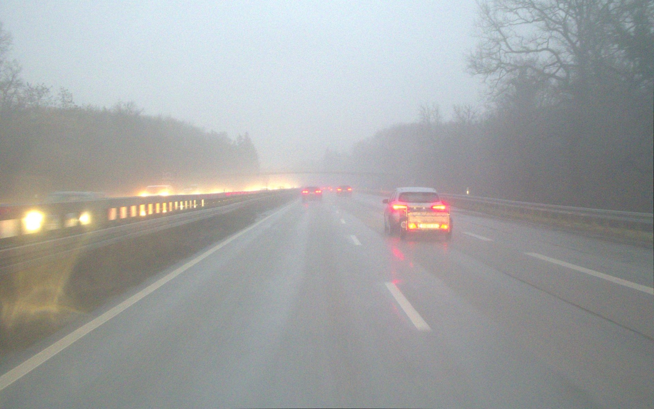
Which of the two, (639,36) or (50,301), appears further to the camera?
(639,36)

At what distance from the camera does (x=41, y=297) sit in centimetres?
1385

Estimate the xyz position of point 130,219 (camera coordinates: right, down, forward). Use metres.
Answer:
(-4.03, 0.40, 24.18)

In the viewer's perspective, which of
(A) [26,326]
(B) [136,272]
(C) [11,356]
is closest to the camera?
(C) [11,356]

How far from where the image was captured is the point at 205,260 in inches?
924

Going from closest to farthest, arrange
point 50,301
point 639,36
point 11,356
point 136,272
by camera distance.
point 11,356 → point 50,301 → point 136,272 → point 639,36

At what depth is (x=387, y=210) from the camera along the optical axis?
3195cm

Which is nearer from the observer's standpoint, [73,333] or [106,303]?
[73,333]

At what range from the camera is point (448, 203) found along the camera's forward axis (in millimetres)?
31924

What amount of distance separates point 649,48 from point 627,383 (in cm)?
5271

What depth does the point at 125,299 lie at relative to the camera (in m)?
15.8

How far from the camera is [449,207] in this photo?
3195cm

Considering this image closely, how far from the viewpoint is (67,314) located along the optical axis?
530 inches

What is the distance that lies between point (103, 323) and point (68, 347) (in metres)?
2.07

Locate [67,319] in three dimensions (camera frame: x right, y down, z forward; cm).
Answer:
(-290, 133, 1320)

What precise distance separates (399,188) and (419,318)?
60.5ft

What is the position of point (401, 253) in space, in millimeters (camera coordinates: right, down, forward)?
(2098, 1435, 31789)

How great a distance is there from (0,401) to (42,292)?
5.71 meters

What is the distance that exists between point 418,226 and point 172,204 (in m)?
6.76

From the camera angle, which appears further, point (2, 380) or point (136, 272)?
point (136, 272)

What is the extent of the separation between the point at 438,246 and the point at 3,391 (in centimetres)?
2399

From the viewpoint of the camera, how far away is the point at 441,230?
31.9 meters

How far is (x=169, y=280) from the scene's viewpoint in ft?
58.6
